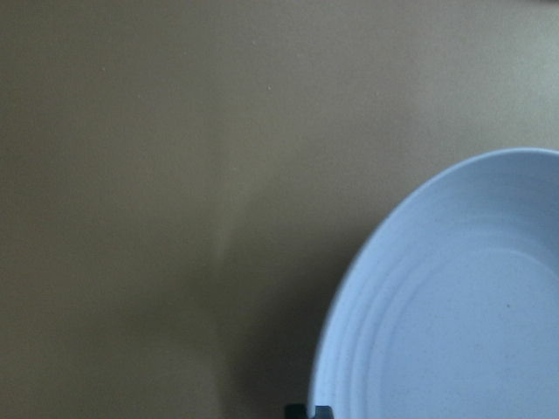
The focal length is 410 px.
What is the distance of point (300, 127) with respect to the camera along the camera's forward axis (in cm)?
19.9

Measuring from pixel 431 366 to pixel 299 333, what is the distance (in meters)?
0.066

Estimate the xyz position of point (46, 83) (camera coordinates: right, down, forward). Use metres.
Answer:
(-0.097, -0.053, 0.168)

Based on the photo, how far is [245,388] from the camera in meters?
0.186

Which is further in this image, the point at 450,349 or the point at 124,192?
the point at 450,349

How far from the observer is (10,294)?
0.529 feet

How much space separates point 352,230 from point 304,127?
0.184ft

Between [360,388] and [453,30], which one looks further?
[453,30]

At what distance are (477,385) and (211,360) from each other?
5.12 inches

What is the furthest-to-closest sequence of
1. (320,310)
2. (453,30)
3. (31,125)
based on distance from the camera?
1. (453,30)
2. (320,310)
3. (31,125)

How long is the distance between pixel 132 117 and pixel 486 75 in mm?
196

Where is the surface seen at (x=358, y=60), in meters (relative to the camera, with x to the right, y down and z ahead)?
(0.041, -0.078, 0.210)

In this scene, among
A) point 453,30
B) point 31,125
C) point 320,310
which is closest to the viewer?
point 31,125

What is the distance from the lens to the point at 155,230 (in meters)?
0.179

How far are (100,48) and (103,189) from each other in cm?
6.1

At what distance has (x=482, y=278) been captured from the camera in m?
0.207

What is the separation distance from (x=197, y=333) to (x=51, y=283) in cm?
6.4

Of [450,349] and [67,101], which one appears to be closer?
[67,101]

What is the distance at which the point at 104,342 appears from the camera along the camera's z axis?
0.562 feet

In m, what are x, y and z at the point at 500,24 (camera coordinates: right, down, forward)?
(0.131, -0.112, 0.240)

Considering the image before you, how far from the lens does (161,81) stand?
0.596 ft

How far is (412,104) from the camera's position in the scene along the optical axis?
218mm

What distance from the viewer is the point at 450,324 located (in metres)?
0.200
